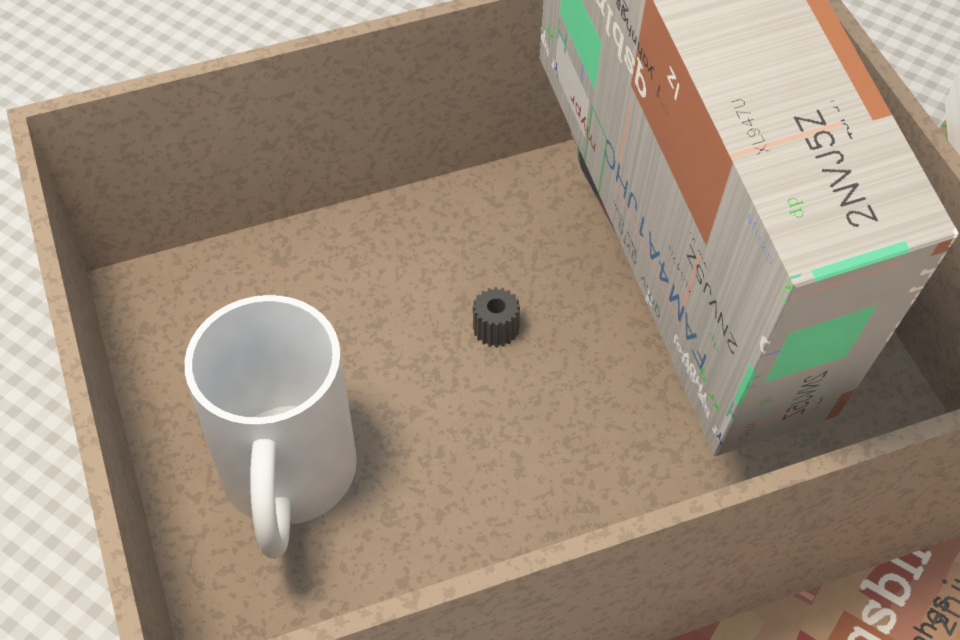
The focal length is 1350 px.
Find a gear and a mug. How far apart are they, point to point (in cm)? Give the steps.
Gear: pixel (496, 317), depth ≈ 67.4 cm
Mug: pixel (268, 379), depth ≈ 64.1 cm
Offset across the image ≈ 11.3 cm
Depth offset = 67.4 − 64.1 = 3.3 cm
Total distance = √(offset across the image² + depth offset²) = √(11.3² + 3.3²) = 11.8 cm
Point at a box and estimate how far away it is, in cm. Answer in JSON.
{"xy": [749, 196], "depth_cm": 44.1}
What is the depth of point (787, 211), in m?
0.438
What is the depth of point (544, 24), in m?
0.631
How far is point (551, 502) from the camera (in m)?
0.636
